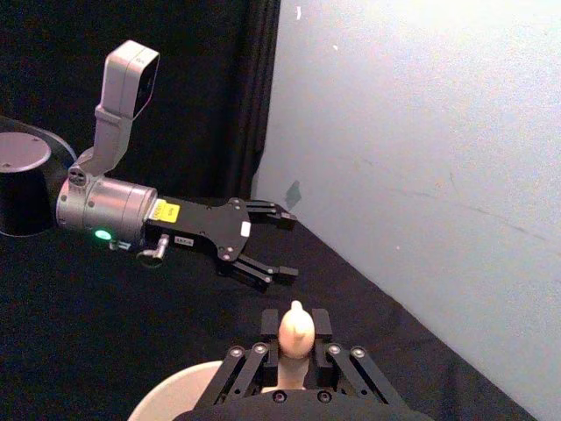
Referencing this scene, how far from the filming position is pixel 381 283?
56.1 cm

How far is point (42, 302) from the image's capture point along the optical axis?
0.39 meters

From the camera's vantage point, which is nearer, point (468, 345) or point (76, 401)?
point (76, 401)

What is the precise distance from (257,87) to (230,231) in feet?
2.20

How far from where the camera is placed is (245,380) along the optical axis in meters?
0.12

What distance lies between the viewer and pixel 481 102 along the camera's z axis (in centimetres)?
41.8

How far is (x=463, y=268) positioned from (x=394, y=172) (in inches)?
7.08

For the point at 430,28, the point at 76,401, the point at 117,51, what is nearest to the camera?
the point at 117,51

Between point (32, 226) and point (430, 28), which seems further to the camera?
point (430, 28)

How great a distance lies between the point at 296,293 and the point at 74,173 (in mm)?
327

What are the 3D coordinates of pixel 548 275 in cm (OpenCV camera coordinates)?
(27.9, 6.8, 35.4)

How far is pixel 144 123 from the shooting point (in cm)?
85.9

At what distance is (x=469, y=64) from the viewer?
43.2 cm

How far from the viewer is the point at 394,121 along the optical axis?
54.5cm

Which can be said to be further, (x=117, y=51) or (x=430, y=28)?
(x=430, y=28)

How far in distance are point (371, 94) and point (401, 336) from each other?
1.280ft

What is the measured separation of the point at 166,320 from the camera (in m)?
0.41

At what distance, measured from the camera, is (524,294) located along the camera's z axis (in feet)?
1.22

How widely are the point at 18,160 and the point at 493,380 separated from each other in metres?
0.54

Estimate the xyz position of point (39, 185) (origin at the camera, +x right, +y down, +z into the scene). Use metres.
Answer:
(-0.204, -0.022, 0.292)

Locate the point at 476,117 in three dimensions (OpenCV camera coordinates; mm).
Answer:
(245, -115, 423)

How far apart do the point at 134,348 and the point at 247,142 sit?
68.0cm

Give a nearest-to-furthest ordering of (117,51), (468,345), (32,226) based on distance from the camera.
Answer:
(117,51), (32,226), (468,345)
